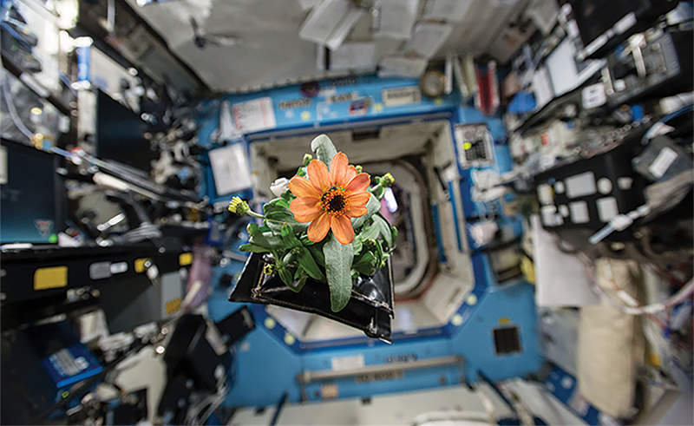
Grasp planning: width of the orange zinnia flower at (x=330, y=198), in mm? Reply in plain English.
It's about 63mm across.

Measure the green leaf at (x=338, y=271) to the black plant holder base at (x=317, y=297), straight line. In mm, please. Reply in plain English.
35mm

